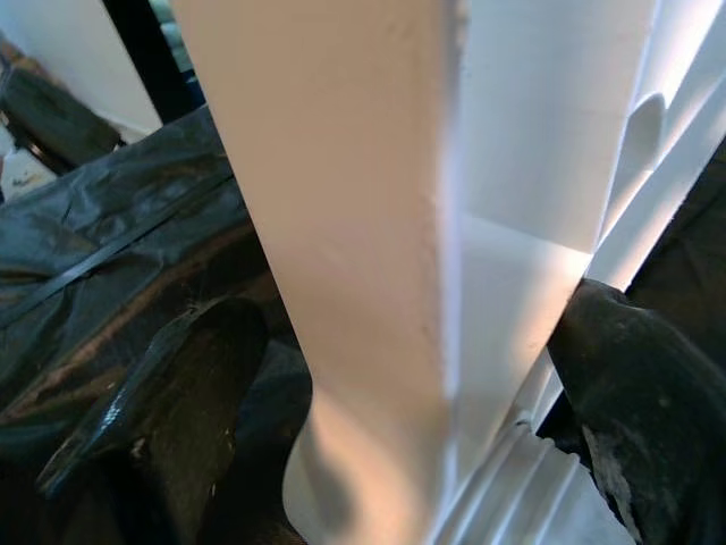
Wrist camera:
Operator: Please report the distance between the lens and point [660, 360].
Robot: 65 millimetres
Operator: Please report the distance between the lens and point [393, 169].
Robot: 53 millimetres
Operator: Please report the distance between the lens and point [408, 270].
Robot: 57 millimetres
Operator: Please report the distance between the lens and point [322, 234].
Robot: 64 millimetres
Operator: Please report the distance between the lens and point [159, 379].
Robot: 66 millimetres
